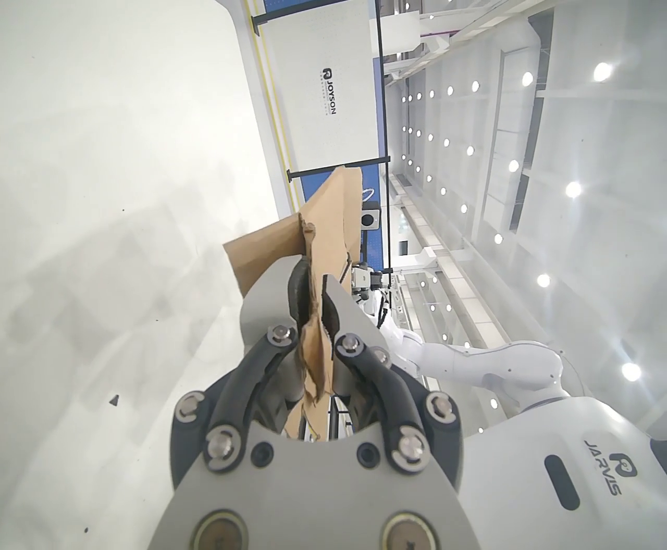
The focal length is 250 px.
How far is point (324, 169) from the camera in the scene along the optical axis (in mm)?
2838

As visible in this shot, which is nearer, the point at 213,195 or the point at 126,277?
the point at 126,277

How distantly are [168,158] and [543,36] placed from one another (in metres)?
5.994

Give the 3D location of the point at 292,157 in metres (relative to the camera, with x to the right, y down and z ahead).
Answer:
(-0.298, -1.402, 2.838)

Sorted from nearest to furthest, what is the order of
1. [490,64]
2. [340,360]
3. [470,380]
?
[340,360], [470,380], [490,64]

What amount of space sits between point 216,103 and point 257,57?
266.1cm

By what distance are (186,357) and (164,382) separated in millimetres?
38

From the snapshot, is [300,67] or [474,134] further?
[474,134]

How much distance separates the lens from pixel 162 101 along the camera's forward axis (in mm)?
249

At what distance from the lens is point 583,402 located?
0.366 meters

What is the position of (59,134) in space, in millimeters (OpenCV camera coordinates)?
(-173, -97, 150)

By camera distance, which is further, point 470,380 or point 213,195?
point 470,380

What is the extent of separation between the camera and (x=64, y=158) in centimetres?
15.4

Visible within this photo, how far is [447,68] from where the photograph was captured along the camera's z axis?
18.574ft

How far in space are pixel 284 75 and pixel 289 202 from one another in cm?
125.1

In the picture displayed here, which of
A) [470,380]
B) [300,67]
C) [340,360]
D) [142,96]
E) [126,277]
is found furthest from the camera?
[300,67]

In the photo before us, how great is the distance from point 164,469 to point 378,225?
1.203ft

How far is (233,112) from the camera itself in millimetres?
409

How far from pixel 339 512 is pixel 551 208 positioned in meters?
5.532

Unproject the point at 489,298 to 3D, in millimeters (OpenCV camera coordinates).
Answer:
(3765, 408, 5395)

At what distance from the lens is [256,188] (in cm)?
49.2

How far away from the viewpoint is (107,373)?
17.7 centimetres

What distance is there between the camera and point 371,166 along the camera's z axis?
9.081 feet
